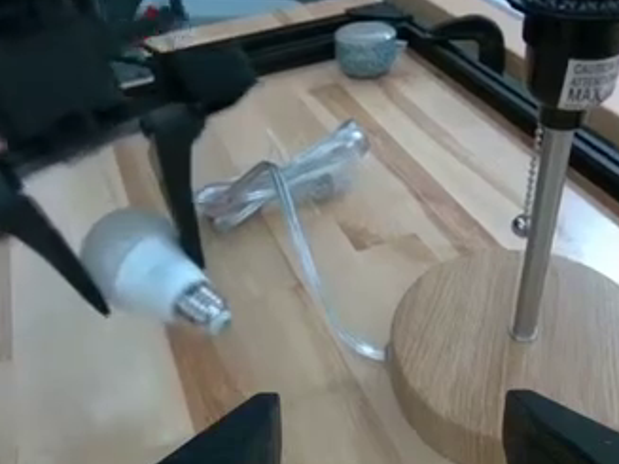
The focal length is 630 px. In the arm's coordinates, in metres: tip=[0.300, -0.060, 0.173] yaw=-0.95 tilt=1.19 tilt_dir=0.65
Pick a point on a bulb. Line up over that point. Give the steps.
Bulb: pixel (152, 281)
Going straight down, the gripper lands: below the image
Error right in the image: about -0.126 m
Error up in the image: about 0.183 m
Image right, in the arm's axes = (cos(yaw), sin(yaw)) = (cos(-0.95), sin(-0.95)) = (0.582, -0.813)
Image up, in the arm's axes = (-sin(yaw), cos(yaw)) = (0.813, 0.582)
Move = error right * image right + error up * image up = -0.126 * (0.582, -0.813) + 0.183 * (0.813, 0.582) = (0.075, 0.209) m
New position = tip + move = (0.300, -0.060) + (0.075, 0.209) = (0.375, 0.149) m
Length of the move = sqrt(0.075^2 + 0.209^2) = 0.222 m
Lined up to begin with (within 0.02 m)? 0.222 >= 0.02, so no
